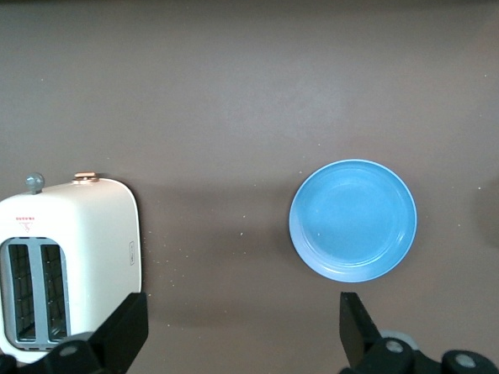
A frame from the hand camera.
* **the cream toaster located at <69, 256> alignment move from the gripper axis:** 23.0 cm to the left / 5.7 cm down.
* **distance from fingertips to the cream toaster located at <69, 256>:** 32.8 cm.
